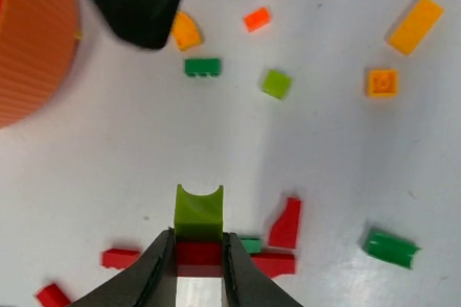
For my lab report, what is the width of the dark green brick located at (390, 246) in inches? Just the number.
0.7
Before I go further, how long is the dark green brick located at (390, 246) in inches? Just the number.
1.3
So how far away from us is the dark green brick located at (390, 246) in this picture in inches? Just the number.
10.1
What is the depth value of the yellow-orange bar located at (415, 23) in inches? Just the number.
9.8
